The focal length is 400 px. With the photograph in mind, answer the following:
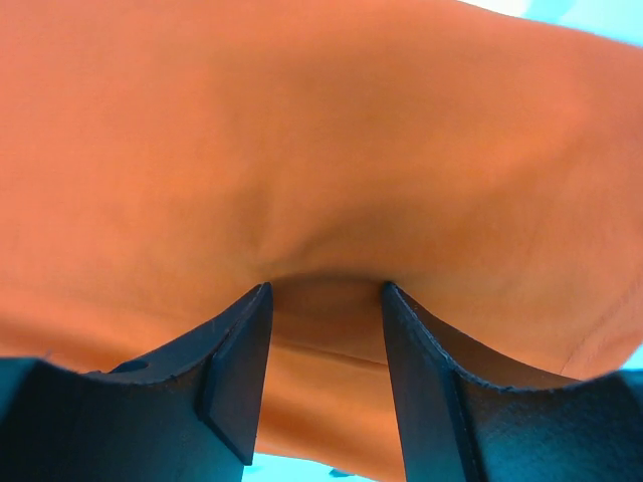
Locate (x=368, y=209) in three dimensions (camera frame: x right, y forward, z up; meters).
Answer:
(0.014, 0.142, 0.014)

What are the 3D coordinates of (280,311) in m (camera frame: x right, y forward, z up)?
(-0.020, 0.160, -0.026)

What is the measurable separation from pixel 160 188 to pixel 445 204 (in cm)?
10.4

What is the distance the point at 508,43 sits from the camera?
0.119 m

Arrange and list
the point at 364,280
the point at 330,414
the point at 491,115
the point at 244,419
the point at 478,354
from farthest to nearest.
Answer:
the point at 330,414, the point at 364,280, the point at 491,115, the point at 244,419, the point at 478,354

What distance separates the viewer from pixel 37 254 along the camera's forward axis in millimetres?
157

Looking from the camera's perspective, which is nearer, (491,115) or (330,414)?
(491,115)

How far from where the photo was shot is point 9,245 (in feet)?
0.507

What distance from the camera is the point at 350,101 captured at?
0.130 m

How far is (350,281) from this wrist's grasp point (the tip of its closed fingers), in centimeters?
1.1

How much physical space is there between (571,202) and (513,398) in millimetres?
112

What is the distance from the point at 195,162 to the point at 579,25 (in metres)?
0.129

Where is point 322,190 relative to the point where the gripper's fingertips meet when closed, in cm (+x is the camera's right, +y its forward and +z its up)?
(-0.1, -0.9, 3.8)

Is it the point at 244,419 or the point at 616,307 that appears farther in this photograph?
the point at 616,307

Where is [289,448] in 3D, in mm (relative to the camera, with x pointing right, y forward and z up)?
(-18, 182, -93)

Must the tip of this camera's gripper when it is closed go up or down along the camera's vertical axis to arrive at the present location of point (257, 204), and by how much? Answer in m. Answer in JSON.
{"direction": "up", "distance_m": 0.033}

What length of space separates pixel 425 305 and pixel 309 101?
8.7 cm

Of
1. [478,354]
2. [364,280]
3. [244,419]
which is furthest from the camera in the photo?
[364,280]

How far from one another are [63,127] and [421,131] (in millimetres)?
127

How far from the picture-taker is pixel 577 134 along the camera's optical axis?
12.4 centimetres

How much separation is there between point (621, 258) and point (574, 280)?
0.054 ft

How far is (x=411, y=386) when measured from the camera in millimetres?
98

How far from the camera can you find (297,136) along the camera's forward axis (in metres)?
0.135

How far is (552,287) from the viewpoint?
0.473ft

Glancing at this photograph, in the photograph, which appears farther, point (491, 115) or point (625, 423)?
point (491, 115)

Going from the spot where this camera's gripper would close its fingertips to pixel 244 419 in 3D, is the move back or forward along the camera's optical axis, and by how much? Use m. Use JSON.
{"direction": "back", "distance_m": 0.047}

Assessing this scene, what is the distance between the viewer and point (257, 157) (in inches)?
5.42
